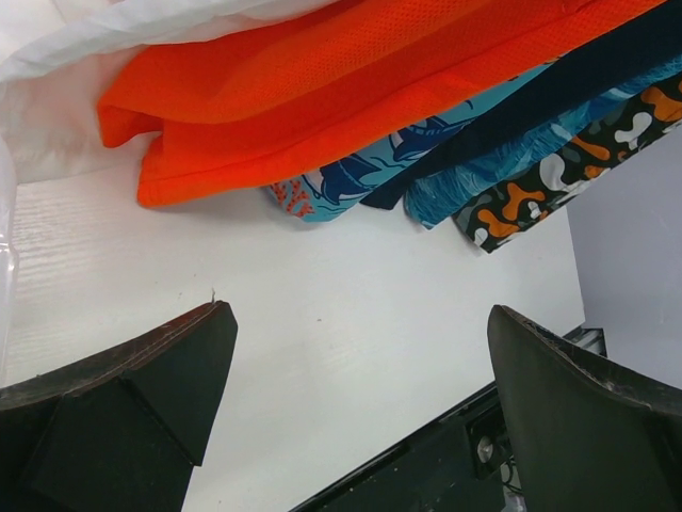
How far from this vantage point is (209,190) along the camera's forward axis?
0.29m

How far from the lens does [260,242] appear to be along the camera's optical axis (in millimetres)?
392

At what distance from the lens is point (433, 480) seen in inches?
19.26

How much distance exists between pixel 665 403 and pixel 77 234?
0.33 metres

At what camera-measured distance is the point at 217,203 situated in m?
0.37

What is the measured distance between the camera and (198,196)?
0.30 metres

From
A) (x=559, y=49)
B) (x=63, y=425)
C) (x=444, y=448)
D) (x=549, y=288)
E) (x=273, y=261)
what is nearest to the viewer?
(x=63, y=425)

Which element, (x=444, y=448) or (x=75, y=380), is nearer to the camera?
(x=75, y=380)

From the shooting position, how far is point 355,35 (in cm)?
17.7

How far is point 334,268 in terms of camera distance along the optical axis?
17.18 inches

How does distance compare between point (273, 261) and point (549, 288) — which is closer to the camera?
point (273, 261)

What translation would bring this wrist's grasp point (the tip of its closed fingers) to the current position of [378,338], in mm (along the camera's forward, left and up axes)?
(313, -32, -65)

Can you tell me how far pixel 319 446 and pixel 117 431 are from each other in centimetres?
34.9

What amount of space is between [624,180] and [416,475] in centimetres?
57.3

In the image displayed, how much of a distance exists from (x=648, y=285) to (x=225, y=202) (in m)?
0.69

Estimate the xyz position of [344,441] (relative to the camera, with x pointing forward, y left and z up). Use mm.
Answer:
(425, -4, -171)

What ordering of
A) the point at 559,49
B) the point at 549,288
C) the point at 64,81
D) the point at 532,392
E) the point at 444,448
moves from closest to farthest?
the point at 532,392 → the point at 559,49 → the point at 64,81 → the point at 444,448 → the point at 549,288

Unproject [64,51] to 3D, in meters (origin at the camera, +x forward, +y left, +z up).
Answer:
(0.196, 0.113, 0.083)

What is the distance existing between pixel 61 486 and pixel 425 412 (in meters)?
0.46

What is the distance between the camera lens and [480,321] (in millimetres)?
571

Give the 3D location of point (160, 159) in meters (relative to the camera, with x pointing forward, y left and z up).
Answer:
(0.310, 0.117, 0.063)

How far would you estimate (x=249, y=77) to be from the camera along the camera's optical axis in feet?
0.70

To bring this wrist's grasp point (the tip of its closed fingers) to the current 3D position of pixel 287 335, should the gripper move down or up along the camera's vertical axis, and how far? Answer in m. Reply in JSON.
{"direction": "down", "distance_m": 0.050}

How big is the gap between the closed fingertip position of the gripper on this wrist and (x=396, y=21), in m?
0.11

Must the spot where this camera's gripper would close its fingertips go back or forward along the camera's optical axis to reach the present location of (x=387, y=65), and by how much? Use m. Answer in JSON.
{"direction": "forward", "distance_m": 0.055}

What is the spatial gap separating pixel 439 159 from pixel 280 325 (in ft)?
0.68
